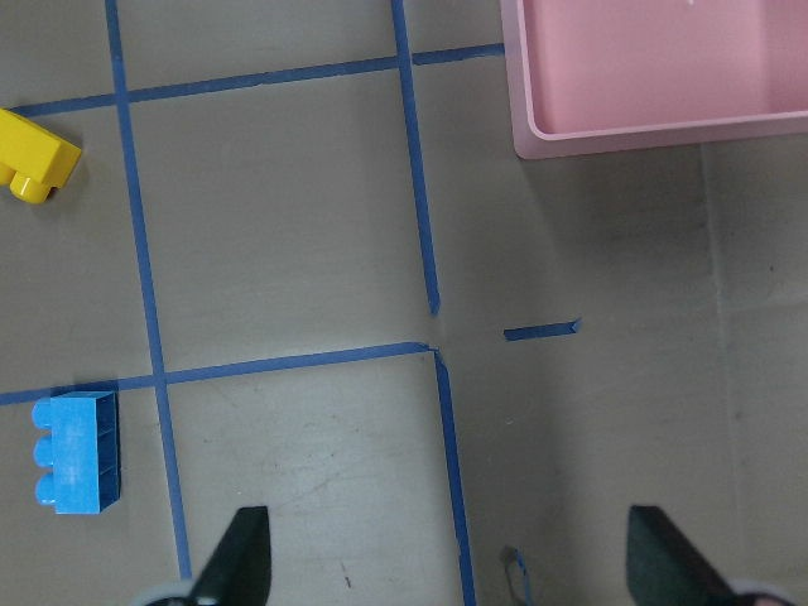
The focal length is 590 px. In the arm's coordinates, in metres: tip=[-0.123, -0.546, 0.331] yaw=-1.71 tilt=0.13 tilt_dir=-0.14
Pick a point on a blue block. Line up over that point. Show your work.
Blue block: at (77, 450)
Going straight down, the gripper lands at: (426, 379)
Offset right in the picture ≈ -0.283 m
Offset up in the picture ≈ -0.050 m
Picture right, in the arm's axes = (cos(yaw), sin(yaw)) = (cos(-1.71), sin(-1.71)) = (-0.139, -0.990)
Picture up, in the arm's axes = (-sin(yaw), cos(yaw)) = (0.990, -0.139)
Move = offset right × picture right + offset up × picture up = -0.283 × (-0.139, -0.990) + (-0.050) × (0.990, -0.139) = (-0.010, 0.287) m
Goal = tip + move = (-0.123, -0.546) + (-0.010, 0.287) = (-0.133, -0.259) m
Length of the move = √((-0.010)² + 0.287²) = 0.287 m
Lined up already (within 0.02 m)? 0.287 ≥ 0.02, so no
